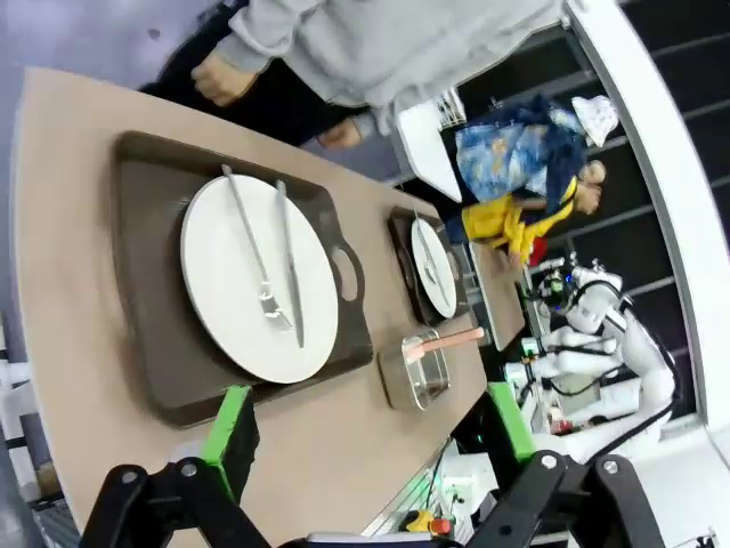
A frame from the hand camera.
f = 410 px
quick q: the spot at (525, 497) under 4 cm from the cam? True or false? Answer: false
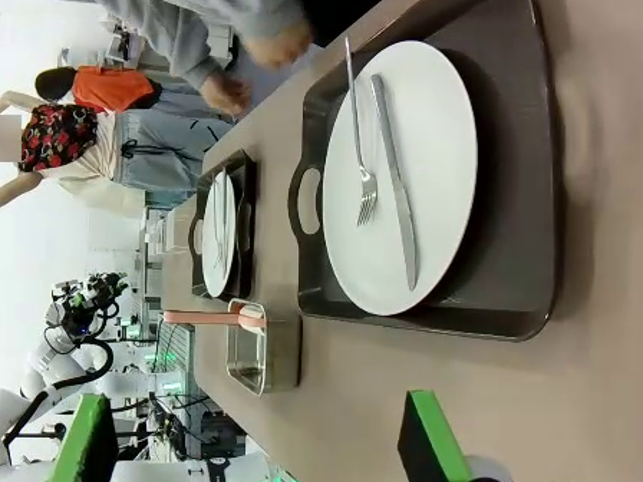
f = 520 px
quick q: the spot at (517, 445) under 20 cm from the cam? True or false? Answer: false
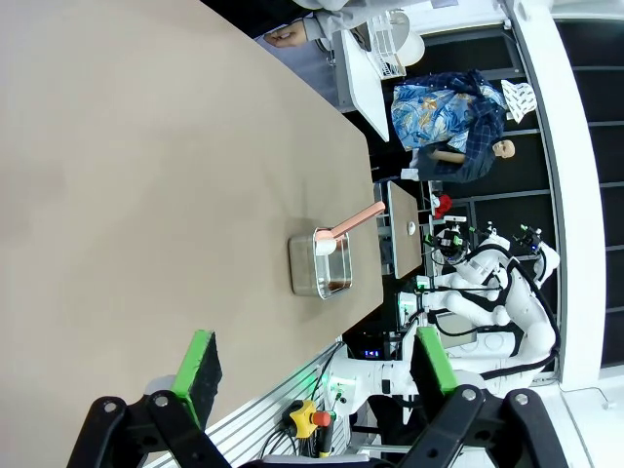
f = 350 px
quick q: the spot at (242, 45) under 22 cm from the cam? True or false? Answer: false
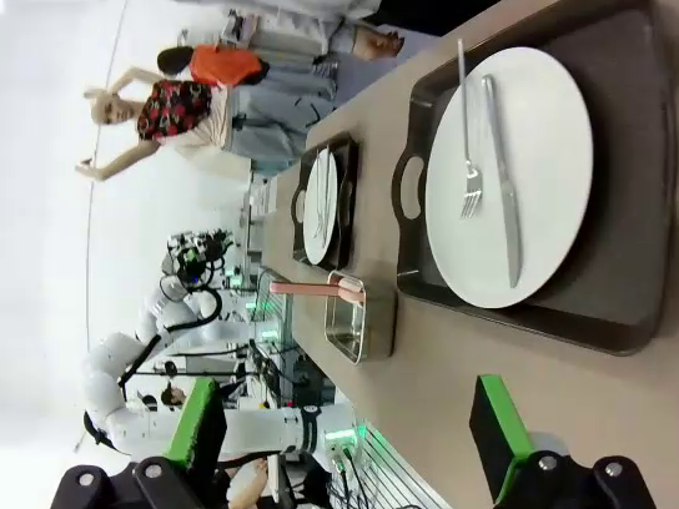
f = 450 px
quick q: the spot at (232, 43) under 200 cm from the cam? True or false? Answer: false
